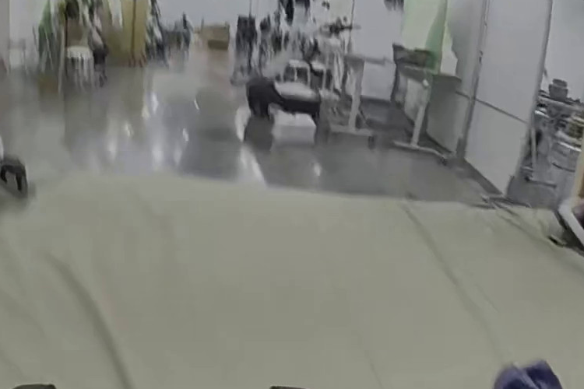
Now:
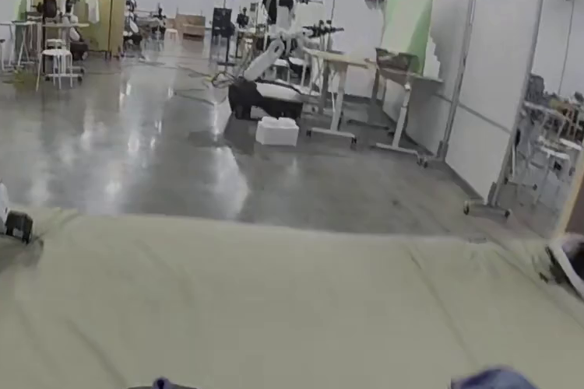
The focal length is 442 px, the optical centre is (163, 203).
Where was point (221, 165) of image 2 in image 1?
[240, 163]
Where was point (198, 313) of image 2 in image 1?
[178, 248]
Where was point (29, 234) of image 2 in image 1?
[23, 182]
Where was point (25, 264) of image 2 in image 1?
[15, 208]
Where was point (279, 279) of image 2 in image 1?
[268, 226]
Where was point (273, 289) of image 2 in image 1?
[260, 233]
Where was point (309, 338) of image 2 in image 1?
[291, 274]
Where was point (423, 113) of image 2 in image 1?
[441, 111]
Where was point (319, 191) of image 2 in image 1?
[334, 184]
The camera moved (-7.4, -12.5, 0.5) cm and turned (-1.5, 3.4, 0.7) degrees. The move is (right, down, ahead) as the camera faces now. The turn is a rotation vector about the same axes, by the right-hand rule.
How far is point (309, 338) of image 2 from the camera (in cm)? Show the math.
Match in image 1: (291, 274)
Lens distortion: too large to triangulate
Estimated depth ≈ 65.4 cm
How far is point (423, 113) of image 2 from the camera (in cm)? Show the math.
Match in image 1: (441, 111)
Lens distortion: too large to triangulate
Estimated depth ≈ 366.8 cm
